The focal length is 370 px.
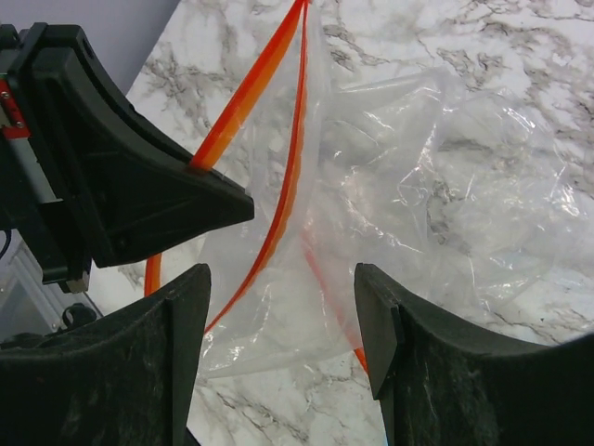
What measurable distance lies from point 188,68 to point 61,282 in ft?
1.50

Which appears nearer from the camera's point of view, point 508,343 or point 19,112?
point 508,343

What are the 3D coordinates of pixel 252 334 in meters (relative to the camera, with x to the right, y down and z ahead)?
(-0.055, 0.132, 0.438)

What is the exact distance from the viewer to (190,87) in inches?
20.77

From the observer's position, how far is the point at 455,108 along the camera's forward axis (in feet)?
1.22

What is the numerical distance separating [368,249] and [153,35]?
499 millimetres

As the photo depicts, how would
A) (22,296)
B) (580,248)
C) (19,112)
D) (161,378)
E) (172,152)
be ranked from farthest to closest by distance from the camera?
(22,296), (580,248), (172,152), (19,112), (161,378)

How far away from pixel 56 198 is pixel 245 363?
0.35 meters

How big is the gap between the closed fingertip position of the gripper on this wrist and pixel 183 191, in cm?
6.9

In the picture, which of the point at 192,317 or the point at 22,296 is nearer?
the point at 192,317

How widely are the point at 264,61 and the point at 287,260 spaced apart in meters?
0.29

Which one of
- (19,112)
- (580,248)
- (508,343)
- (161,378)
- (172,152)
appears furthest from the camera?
(580,248)

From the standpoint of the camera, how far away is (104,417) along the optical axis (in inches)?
2.60

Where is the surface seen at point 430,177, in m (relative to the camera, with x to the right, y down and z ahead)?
(0.135, -0.048, 0.375)

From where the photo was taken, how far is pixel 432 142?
37.9 cm

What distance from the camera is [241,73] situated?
493 millimetres

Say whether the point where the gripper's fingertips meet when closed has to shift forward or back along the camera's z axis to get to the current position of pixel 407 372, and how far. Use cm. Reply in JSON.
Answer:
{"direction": "back", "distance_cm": 6.6}

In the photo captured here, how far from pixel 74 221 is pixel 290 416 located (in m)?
0.34

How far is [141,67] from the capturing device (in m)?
0.61

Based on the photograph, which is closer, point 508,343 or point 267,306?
point 508,343

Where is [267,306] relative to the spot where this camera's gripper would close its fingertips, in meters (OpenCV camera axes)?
(-0.030, 0.078, 0.285)

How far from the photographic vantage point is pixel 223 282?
463mm

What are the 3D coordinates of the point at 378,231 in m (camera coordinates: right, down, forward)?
(0.085, 0.008, 0.391)

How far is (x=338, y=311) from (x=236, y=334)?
13.6cm

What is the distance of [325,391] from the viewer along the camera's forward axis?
0.39 metres

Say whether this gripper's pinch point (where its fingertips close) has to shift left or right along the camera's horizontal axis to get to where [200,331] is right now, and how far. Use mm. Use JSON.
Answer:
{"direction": "left", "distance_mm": 29}

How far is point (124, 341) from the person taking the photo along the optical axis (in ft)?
0.25
